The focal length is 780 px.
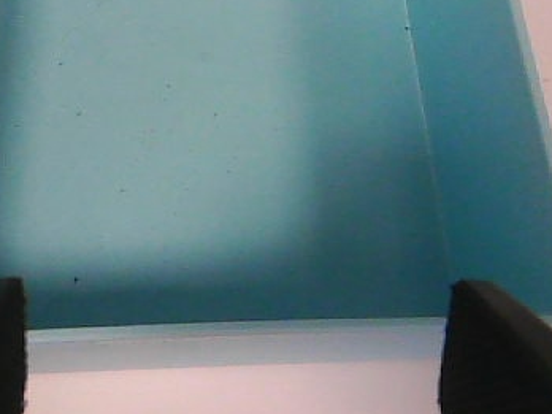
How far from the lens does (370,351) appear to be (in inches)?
13.84

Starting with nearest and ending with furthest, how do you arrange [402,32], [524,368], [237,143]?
[524,368] → [237,143] → [402,32]

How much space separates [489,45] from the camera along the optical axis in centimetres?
31.2

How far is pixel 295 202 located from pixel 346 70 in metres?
0.08

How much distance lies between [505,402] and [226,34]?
0.32 meters

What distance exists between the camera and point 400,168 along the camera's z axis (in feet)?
1.22

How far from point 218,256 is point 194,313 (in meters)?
0.03

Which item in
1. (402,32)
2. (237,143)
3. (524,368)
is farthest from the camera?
(402,32)

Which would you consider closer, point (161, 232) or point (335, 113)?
point (161, 232)

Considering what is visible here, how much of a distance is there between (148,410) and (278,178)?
0.12 m

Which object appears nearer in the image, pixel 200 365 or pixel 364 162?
pixel 200 365

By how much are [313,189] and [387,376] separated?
0.290ft

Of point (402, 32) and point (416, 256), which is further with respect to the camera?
point (402, 32)

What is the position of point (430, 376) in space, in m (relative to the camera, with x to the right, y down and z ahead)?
(0.066, 0.073, 0.350)

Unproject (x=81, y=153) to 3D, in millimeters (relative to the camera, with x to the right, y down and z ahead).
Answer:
(-91, -25, 362)

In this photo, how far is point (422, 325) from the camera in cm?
24.7

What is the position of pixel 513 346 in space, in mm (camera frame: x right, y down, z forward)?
(28, 16, 96)

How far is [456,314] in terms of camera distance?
0.12 m

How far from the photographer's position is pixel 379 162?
0.37 m

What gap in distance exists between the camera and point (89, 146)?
364mm

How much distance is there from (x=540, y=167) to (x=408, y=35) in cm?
14.7

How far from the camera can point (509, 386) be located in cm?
9.8

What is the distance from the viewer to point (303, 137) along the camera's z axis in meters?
0.38
